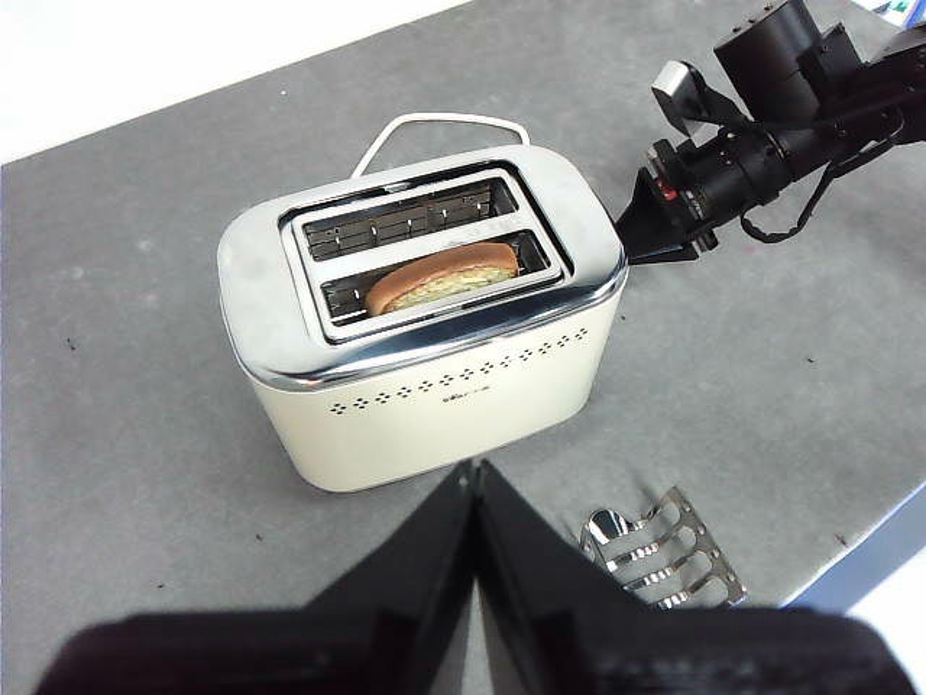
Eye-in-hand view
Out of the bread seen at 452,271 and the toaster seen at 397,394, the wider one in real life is the toaster.
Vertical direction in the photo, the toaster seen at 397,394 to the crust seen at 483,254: up.
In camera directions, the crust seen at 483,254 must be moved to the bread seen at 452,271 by 1.9 cm left, 1.2 cm down and 1.2 cm back.
